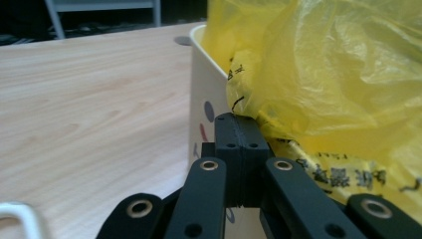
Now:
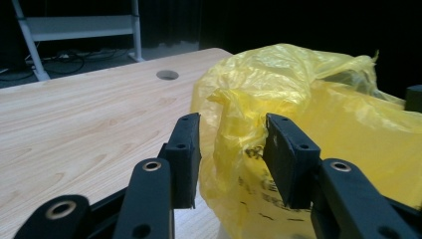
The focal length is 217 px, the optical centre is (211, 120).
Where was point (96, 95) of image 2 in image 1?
[112, 55]
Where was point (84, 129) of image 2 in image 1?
[99, 86]
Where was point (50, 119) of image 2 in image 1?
[67, 75]
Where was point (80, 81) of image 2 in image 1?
[97, 41]
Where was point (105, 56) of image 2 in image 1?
[124, 30]
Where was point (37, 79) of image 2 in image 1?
hidden
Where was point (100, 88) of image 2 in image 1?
[116, 49]
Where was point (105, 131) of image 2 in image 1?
[120, 90]
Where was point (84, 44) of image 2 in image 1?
[104, 17]
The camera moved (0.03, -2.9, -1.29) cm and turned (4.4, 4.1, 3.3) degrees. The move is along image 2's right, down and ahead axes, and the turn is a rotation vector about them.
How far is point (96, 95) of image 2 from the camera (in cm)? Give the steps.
In image 1: (112, 55)
Lens distortion: small
With the camera's turn undone = (112, 55) rotated by (-4.4, -4.1, -3.3) degrees = (91, 77)
Parallax in y = 77 - 95 = -18 px
Pixels from centre = 77 - 120 = -43 px
Depth = (focal length * move down - pixels from centre * move ahead) / parallax = (217 * (-2.9) - (-43) * (-1.29)) / (-18) = (-629.3 - 55.47) / (-18) = -684.77 / (-18) = 38.0 cm
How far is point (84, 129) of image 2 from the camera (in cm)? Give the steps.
In image 1: (99, 86)
Lens distortion: small
With the camera's turn undone = (99, 86) rotated by (-4.4, -4.1, -3.3) degrees = (78, 109)
Parallax in y = 109 - 129 = -20 px
Pixels from centre = 109 - 120 = -11 px
Depth = (focal length * move down - pixels from centre * move ahead) / parallax = (217 * (-2.9) - (-11) * (-1.29)) / (-20) = (-629.3 - 14.19) / (-20) = -643.49 / (-20) = 32.2 cm
